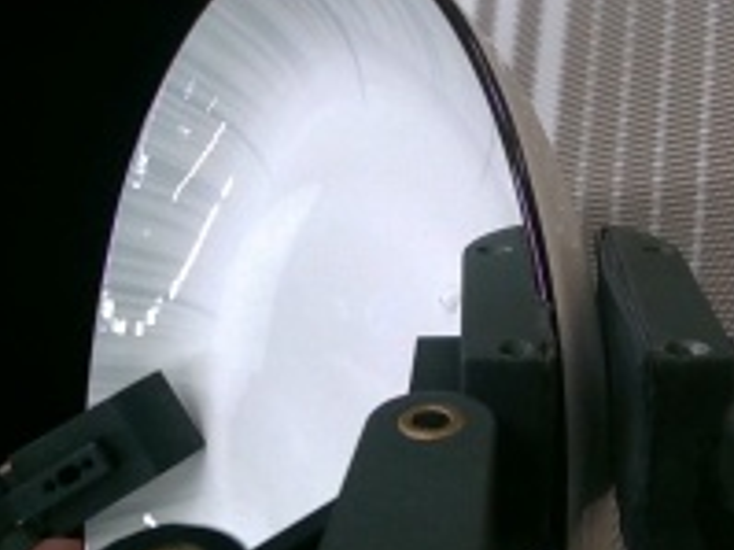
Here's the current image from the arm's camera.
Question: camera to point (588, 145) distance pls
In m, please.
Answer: 0.205 m.

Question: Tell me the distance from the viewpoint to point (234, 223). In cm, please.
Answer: 22.0 cm.

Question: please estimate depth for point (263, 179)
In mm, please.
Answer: 212 mm.

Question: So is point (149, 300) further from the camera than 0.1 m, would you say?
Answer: Yes.

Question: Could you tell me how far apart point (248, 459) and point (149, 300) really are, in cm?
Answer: 5.6 cm.

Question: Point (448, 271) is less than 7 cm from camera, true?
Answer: No.

